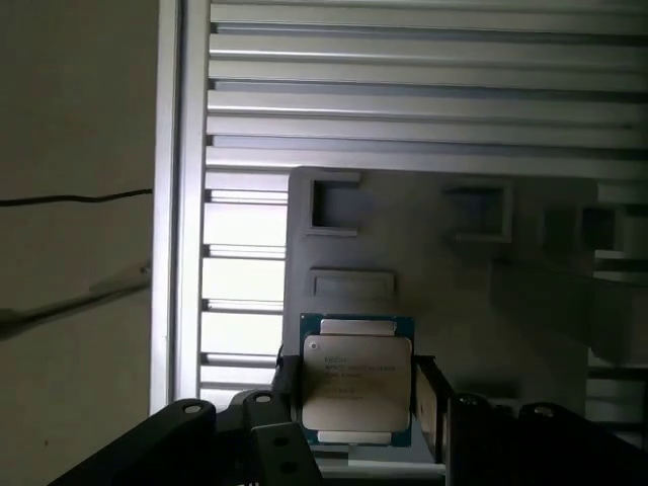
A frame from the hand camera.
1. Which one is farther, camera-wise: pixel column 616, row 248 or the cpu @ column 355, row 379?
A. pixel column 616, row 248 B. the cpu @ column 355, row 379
A
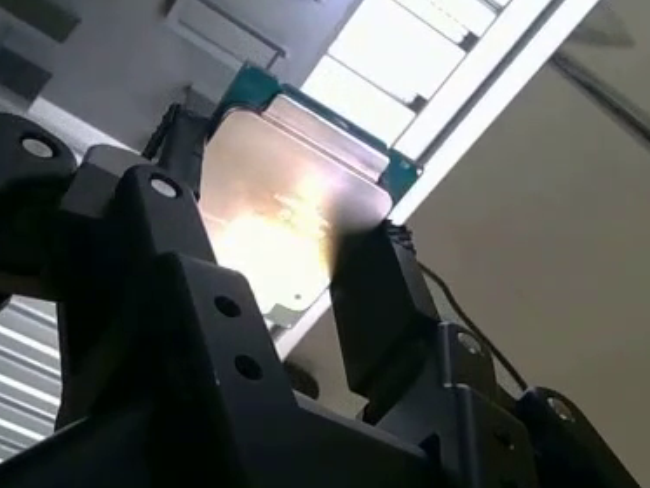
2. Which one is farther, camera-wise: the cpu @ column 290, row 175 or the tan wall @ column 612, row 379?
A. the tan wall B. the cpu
A
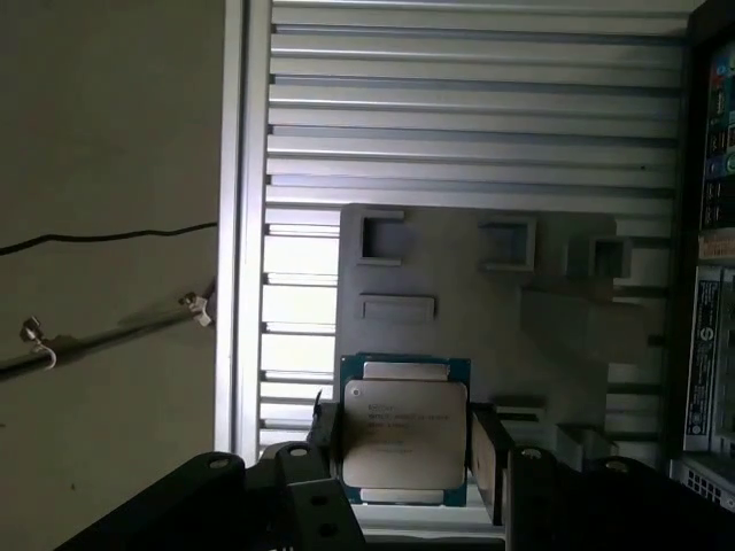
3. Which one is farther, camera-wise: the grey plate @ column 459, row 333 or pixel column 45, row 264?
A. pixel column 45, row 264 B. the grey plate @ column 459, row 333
A
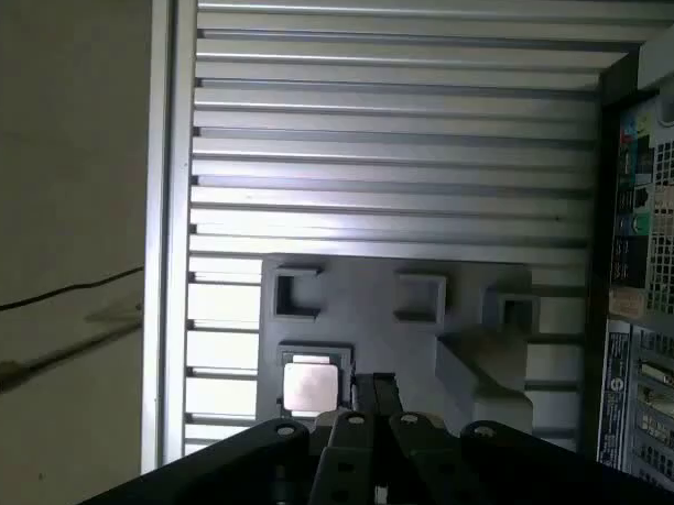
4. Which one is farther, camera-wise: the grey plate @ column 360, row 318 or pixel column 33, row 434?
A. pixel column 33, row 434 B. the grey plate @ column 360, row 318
A
